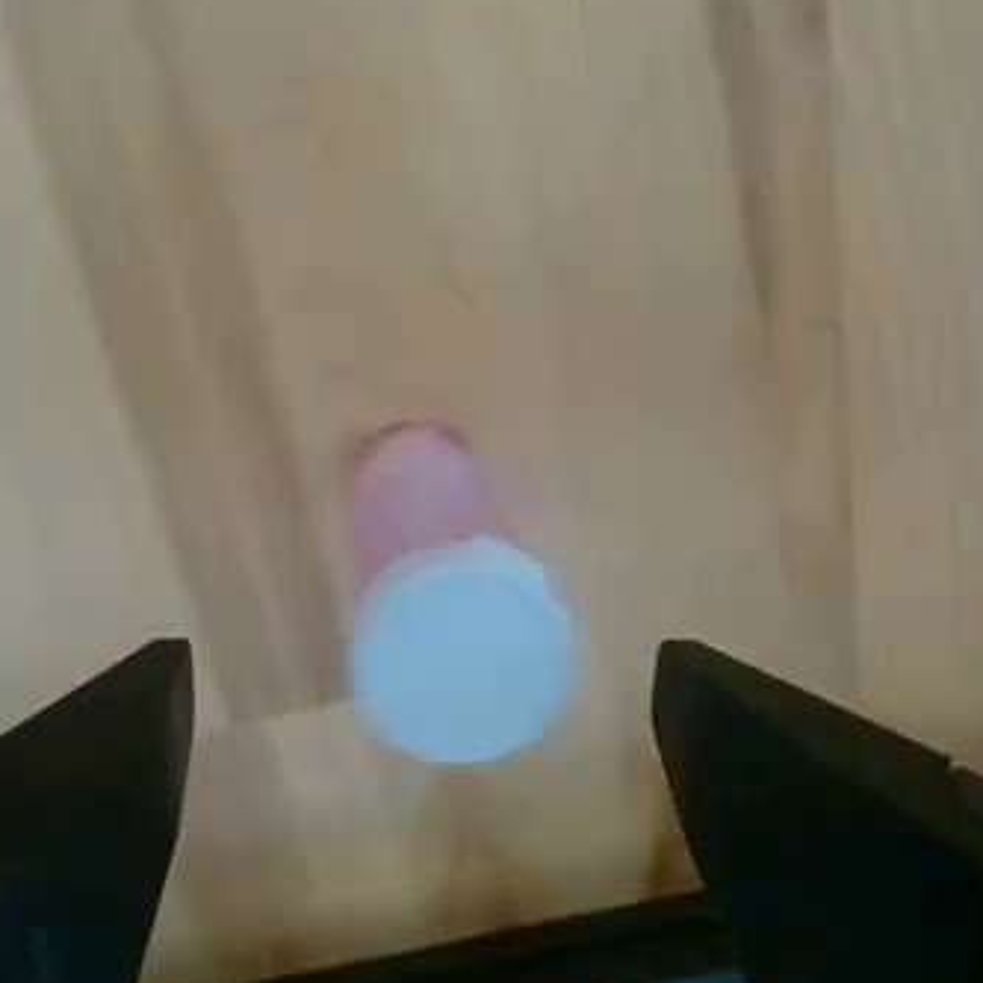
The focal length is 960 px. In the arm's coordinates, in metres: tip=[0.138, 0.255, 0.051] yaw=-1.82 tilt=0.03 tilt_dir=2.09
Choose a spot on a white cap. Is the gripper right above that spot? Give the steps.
White cap: pixel (461, 656)
Spot straight below the gripper: (450, 665)
Offset right in the image: about 0.001 m
Offset up in the image: about 0.001 m
Image right, in the arm's axes = (cos(yaw), sin(yaw)) = (cos(-1.82), sin(-1.82)) = (-0.247, -0.969)
Image up, in the arm's axes = (-sin(yaw), cos(yaw)) = (0.969, -0.247)
Move = offset right * image right + offset up * image up = 0.001 * (-0.247, -0.969) + 0.001 * (0.969, -0.247) = (0.001, -0.001) m
Goal = tip + move = (0.138, 0.255) + (0.001, -0.001) = (0.139, 0.254) m
Distance to move = sqrt(0.001^2 + (-0.001)^2) = 0.001 m
Lined up (within 0.02 m)? 0.001 < 0.02, so yes
